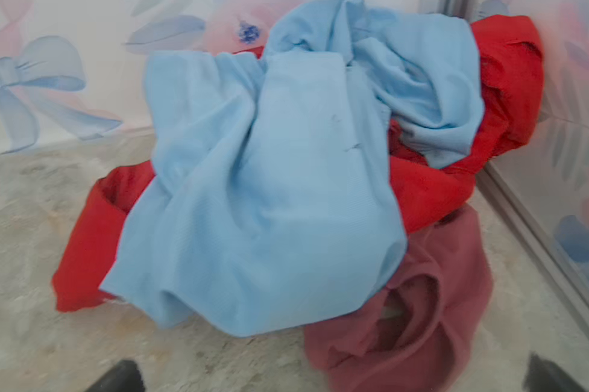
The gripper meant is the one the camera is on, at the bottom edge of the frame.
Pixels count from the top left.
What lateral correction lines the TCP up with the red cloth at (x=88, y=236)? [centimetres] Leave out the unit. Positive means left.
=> 18.2
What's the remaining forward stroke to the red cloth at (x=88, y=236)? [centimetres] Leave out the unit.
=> 17.9
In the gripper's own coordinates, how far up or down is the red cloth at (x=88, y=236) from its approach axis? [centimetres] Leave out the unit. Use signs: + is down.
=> 9.9
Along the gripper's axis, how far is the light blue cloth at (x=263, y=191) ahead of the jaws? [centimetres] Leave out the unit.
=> 17.9
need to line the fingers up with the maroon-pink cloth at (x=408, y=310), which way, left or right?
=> right
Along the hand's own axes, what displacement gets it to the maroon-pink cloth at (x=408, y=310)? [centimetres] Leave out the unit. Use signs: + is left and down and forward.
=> -5.2, 14.9, 15.8
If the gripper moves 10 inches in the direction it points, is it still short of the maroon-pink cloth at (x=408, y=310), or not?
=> No.
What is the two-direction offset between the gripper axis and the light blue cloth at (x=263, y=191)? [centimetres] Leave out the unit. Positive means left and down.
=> 5.2, 6.4
